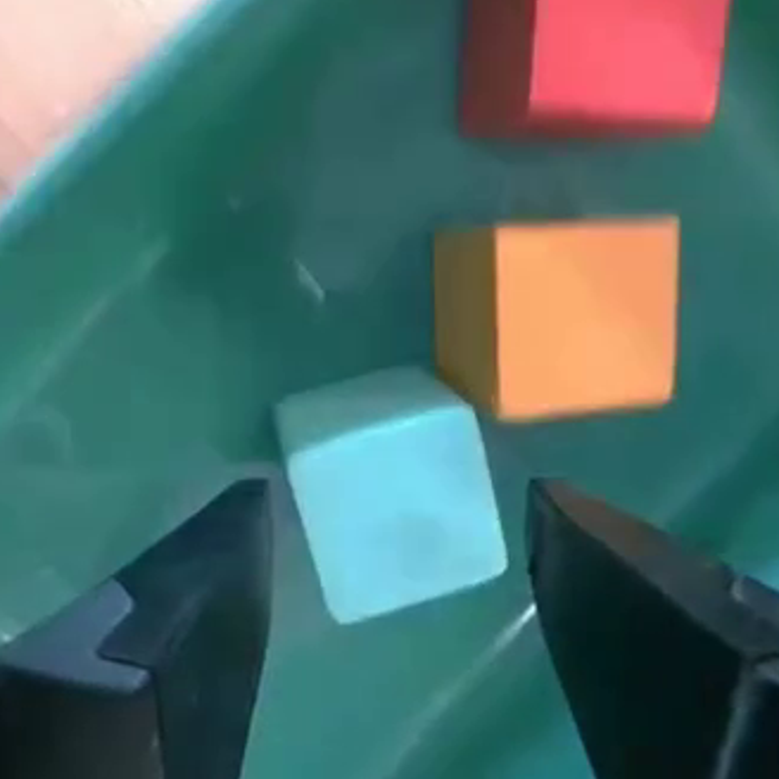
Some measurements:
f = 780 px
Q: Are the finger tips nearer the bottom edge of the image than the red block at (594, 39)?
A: Yes.
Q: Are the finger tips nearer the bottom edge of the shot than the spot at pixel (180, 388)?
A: Yes.
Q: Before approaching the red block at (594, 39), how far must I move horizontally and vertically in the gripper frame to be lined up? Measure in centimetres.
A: Right by 2.6 centimetres; up by 6.2 centimetres.
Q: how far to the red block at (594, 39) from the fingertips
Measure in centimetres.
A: Approx. 7.2 centimetres.
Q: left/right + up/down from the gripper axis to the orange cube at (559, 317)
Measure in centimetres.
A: Right by 2.5 centimetres; up by 2.1 centimetres.
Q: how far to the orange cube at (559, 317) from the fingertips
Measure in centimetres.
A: Approx. 4.0 centimetres.
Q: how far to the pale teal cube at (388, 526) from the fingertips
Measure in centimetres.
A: Approx. 1.2 centimetres.
